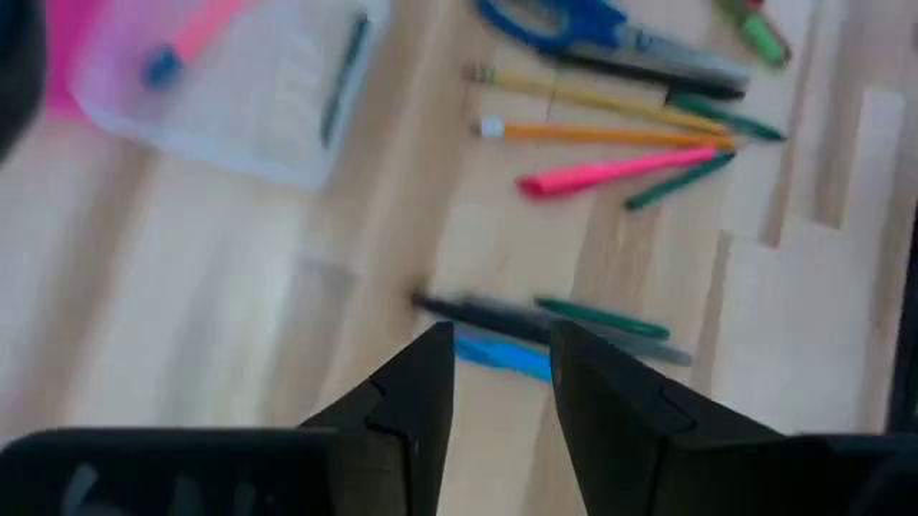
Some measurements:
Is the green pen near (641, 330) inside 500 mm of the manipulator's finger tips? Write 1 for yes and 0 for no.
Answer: 1
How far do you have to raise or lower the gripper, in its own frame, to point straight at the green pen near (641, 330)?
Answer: 85 mm down
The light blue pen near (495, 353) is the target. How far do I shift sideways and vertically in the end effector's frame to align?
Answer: 9 mm right, 90 mm down
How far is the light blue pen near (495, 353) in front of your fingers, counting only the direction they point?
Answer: Approx. 146 mm
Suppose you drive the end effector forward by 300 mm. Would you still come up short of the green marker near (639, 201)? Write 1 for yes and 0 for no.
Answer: 0
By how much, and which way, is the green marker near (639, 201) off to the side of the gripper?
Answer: 104 mm right
